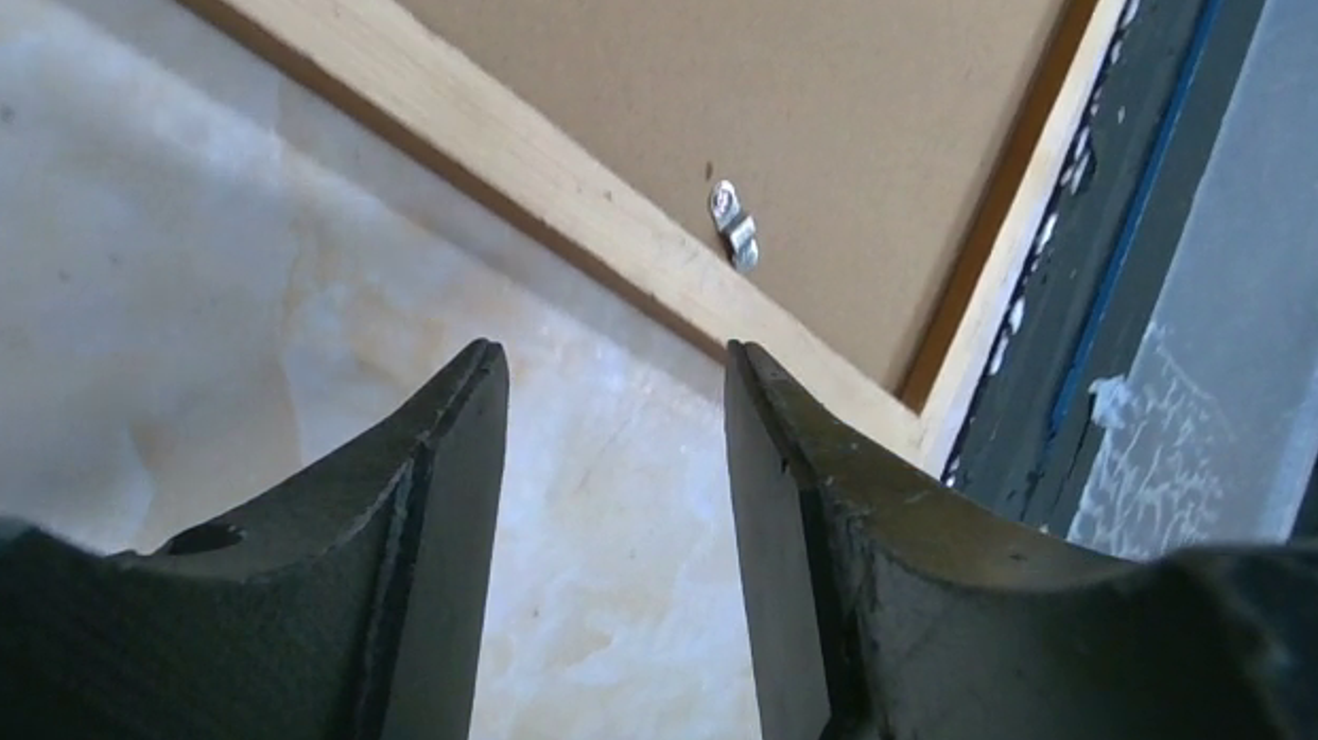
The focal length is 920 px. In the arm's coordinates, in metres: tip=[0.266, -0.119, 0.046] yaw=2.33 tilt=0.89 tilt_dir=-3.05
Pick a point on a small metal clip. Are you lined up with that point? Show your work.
Small metal clip: pixel (735, 227)
Spot straight below the gripper: (495, 316)
Gap right in the image: about 0.057 m
Gap up in the image: about 0.012 m
Image right, in the arm's axes = (cos(yaw), sin(yaw)) = (cos(2.33), sin(2.33)) = (-0.688, 0.725)
Image up, in the arm's axes = (-sin(yaw), cos(yaw)) = (-0.725, -0.688)
Move = gap right * image right + gap up * image up = 0.057 * (-0.688, 0.725) + 0.012 * (-0.725, -0.688) = (-0.048, 0.033) m
New position = tip + move = (0.266, -0.119) + (-0.048, 0.033) = (0.218, -0.086) m
Distance to move = sqrt((-0.048)^2 + 0.033^2) = 0.058 m
Lined up (within 0.02 m)? 0.058 >= 0.02, so no
